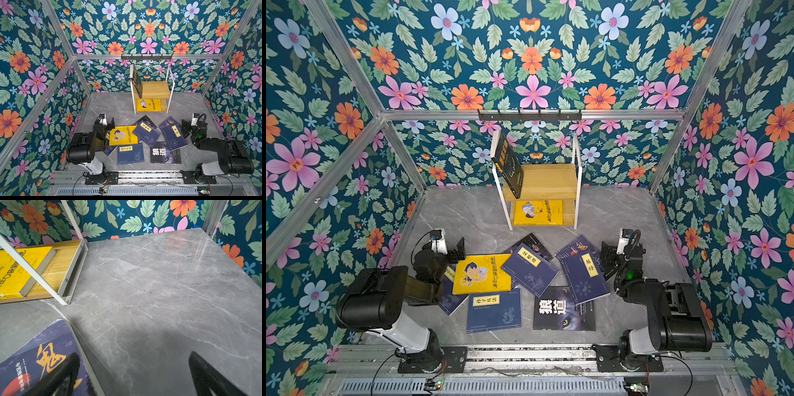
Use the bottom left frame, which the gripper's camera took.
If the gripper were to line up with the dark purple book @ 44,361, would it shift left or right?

left

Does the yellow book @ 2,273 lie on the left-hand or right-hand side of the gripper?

left

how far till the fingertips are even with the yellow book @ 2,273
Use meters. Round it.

0.17 meters

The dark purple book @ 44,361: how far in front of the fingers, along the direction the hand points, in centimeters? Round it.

4 centimeters

